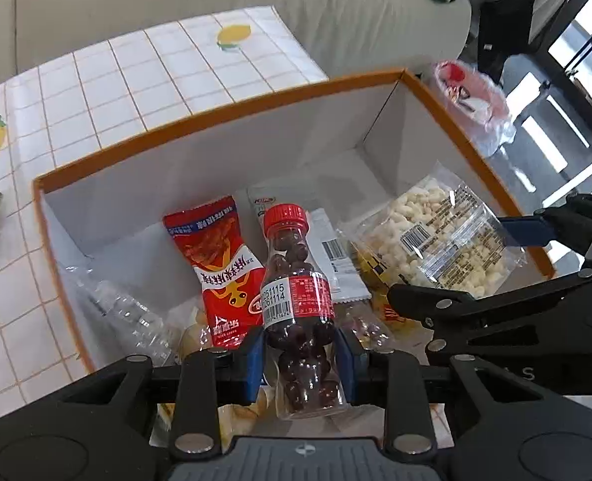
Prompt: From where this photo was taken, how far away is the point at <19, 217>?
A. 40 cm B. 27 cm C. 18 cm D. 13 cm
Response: B

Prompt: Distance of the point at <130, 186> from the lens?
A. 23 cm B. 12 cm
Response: A

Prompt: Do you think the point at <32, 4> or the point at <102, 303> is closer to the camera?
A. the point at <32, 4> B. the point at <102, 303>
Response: B

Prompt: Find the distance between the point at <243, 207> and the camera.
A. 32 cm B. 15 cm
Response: A

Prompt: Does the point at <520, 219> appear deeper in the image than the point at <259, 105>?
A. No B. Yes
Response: A

